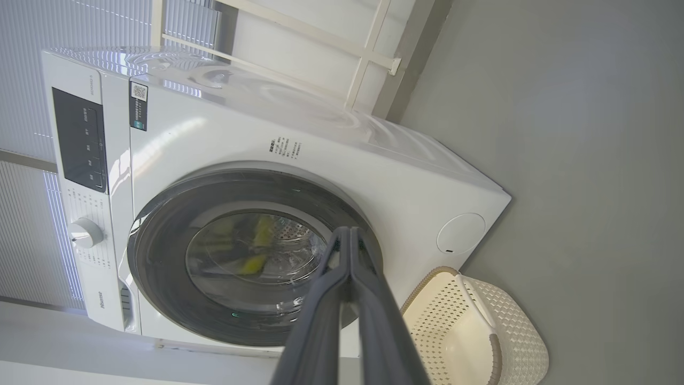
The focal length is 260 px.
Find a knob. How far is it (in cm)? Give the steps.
Position in the image: (85, 232)
Edges: (77, 220), (93, 246)
Apparent span = √((93 − 77)² + (246 − 220)²) = 31 px
True span ≈ 5.2 cm
Distance from the camera = focal length × true span ÷ apparent span = 260 × 5.2 ÷ 31 = 43.6 cm
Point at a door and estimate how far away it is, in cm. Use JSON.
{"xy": [160, 252], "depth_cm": 44.8}
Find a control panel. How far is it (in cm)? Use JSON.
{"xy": [80, 139], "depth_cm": 37.7}
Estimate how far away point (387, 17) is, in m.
1.116
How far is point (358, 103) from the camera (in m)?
1.132
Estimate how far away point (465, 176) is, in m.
0.494
